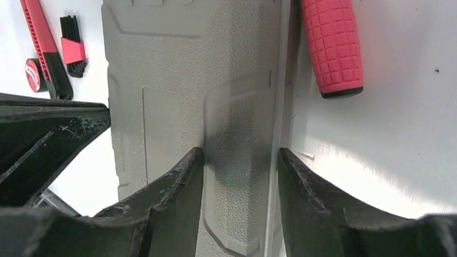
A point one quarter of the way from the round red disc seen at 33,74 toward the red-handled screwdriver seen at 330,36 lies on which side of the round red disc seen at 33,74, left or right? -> right
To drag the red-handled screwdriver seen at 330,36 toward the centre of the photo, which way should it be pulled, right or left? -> left
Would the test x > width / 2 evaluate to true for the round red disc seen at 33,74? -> no
